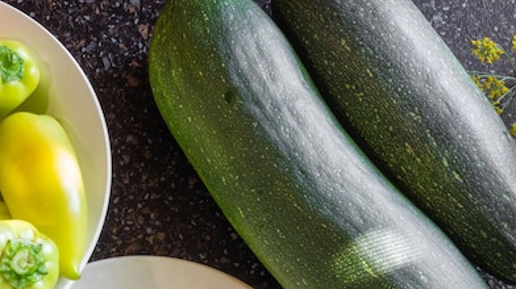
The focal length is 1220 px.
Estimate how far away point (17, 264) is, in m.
0.533
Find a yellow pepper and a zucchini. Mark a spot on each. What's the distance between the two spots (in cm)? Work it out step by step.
Yellow pepper: pixel (42, 181), depth ≈ 56.1 cm
Zucchini: pixel (323, 208), depth ≈ 59.0 cm
Gap in the image plane ≈ 13.3 cm
Depth gap = 59.0 - 56.1 = 2.9 cm
Total distance = sqrt(gap in the image plane^2 + depth gap^2) = sqrt(13.3^2 + 2.9^2) = 13.6 cm
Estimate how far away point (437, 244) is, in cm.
60.0
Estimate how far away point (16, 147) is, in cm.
56.5
